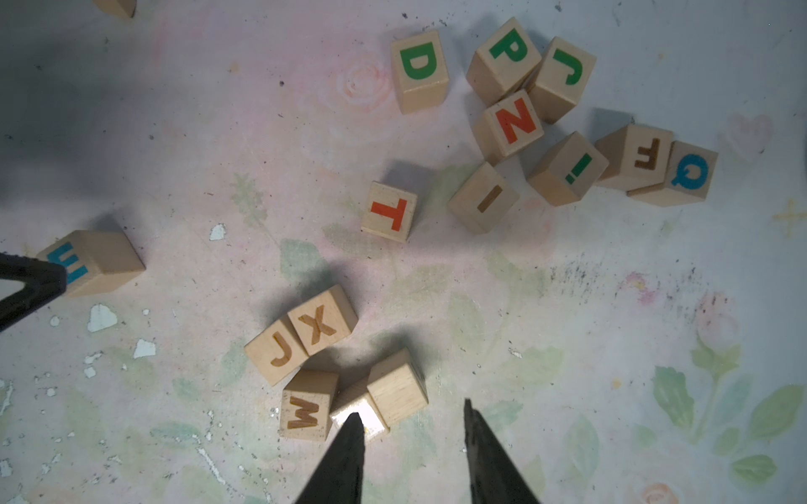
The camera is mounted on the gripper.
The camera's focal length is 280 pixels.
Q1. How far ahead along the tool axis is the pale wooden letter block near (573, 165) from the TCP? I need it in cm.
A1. 12.0 centimetres

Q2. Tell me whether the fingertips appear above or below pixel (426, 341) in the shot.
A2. Below

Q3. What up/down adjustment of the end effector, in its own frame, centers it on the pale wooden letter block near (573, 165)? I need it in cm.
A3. 5.7 centimetres up

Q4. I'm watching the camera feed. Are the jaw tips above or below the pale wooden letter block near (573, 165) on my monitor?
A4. Below

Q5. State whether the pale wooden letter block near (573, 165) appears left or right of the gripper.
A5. Right

